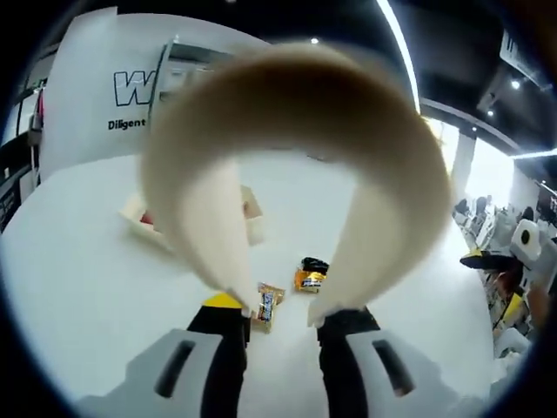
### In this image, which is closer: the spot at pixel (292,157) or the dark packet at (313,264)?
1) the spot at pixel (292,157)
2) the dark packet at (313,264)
2) the dark packet at (313,264)

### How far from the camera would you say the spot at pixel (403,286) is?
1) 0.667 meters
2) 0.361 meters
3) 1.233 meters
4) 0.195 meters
4) 0.195 meters

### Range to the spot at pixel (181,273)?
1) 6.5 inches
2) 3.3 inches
1) 6.5 inches

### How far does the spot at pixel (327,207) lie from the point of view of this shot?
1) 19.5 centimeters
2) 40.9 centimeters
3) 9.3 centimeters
2) 40.9 centimeters

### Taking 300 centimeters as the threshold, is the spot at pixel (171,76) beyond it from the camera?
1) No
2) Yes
1) No

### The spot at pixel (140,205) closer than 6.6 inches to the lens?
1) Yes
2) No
2) No

